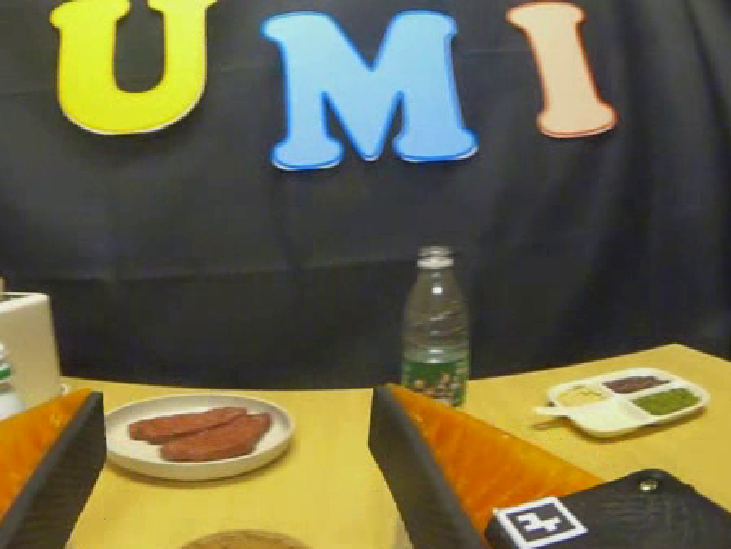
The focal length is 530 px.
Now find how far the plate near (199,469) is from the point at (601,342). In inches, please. 27 in
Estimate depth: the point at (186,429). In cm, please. 49 cm
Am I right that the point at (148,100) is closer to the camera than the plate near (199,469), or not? Nope
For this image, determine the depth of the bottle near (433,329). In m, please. 0.46 m
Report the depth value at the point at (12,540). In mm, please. 68 mm
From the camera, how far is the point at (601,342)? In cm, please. 85 cm
